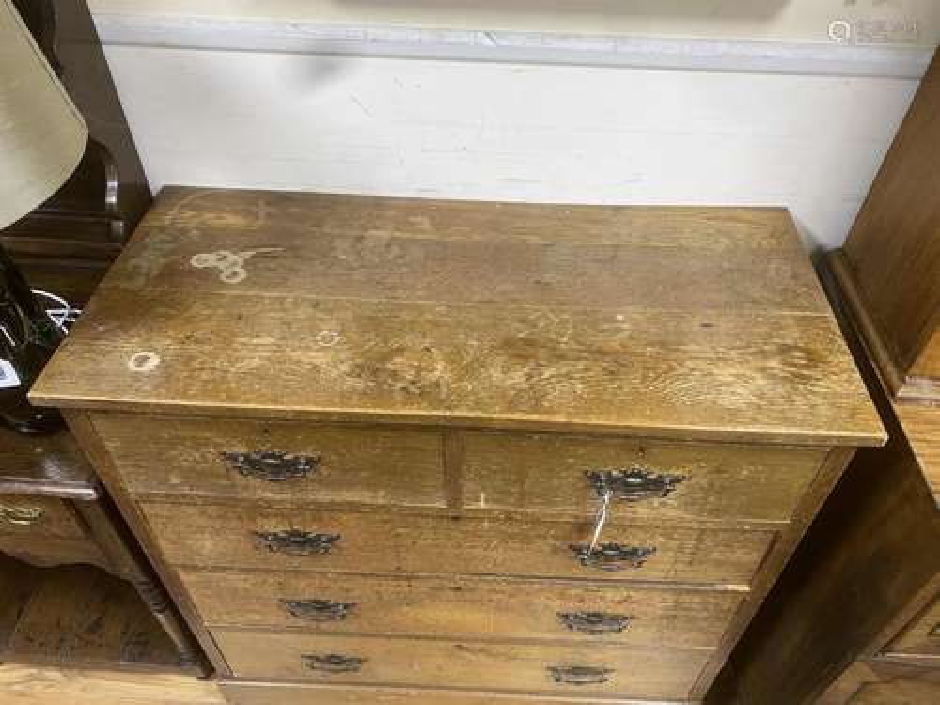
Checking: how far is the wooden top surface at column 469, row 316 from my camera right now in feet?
5.1

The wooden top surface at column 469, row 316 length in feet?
3.5

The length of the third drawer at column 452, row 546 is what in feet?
3.1

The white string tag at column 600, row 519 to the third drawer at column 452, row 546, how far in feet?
0.8

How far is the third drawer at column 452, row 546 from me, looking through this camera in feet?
5.4

